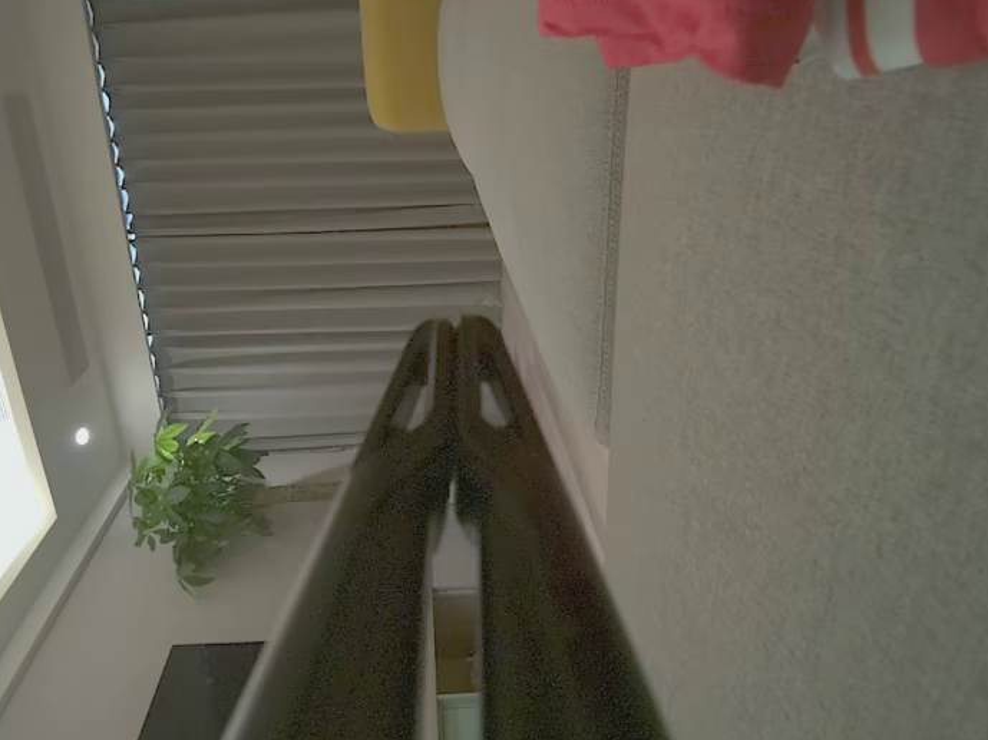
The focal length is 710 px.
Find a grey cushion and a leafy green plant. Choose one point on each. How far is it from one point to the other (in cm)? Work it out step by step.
Grey cushion: at (534, 95), depth: about 69.3 cm
Leafy green plant: at (195, 479), depth: about 341.8 cm
Difference across the image: about 173.3 cm
Depth difference = 341.8 - 69.3 = 272.5 cm
Total distance = sqrt(difference across the image^2 + depth difference^2) = sqrt(173.3^2 + 272.5^2) = 322.9 cm
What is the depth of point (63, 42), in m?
3.477
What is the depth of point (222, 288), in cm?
400.0
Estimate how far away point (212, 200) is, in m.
3.824
